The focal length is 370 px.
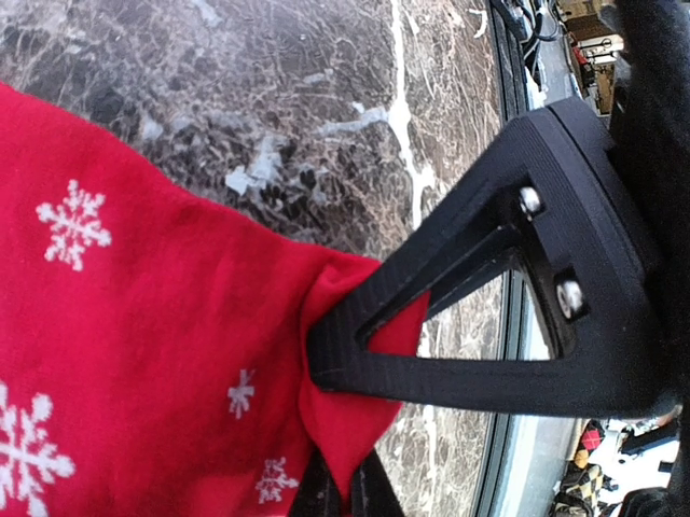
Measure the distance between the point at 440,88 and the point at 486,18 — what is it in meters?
0.138

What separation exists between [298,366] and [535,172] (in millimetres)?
71

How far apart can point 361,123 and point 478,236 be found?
0.189 feet

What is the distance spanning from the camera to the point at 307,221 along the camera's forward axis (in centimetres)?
10.2

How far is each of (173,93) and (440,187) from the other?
11.6 centimetres

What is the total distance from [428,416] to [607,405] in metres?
0.113

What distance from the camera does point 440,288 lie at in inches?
3.71

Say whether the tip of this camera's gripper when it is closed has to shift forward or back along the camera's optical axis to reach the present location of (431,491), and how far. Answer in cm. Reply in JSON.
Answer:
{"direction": "forward", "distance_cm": 6.3}

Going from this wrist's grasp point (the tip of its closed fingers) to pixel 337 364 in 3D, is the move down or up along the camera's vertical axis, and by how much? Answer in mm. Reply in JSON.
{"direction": "up", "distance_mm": 29}

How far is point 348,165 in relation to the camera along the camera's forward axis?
0.113 m

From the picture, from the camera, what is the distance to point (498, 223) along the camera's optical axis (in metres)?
0.086

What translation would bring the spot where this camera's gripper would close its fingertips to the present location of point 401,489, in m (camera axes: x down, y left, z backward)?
(0.044, -0.026, -0.043)

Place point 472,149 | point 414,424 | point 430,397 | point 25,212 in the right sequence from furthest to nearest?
point 472,149
point 414,424
point 430,397
point 25,212

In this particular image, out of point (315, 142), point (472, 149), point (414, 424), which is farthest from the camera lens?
point (472, 149)

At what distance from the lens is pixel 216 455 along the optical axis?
7.1cm

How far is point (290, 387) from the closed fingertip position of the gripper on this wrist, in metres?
0.027

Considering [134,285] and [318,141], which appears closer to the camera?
[134,285]

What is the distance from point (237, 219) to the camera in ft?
0.252

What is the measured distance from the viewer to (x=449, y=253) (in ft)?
0.278

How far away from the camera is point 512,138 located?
0.232 feet

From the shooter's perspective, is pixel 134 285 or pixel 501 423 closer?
pixel 134 285

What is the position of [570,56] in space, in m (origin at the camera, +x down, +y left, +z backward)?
(-0.398, -0.460, -0.546)

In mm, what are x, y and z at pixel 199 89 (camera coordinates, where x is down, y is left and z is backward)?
(-41, 32, -78)

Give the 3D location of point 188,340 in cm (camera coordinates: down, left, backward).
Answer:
(1.6, 2.9, -6.7)

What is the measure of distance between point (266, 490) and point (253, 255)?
59mm

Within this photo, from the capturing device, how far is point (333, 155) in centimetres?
10.9

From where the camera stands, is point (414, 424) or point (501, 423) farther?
point (501, 423)
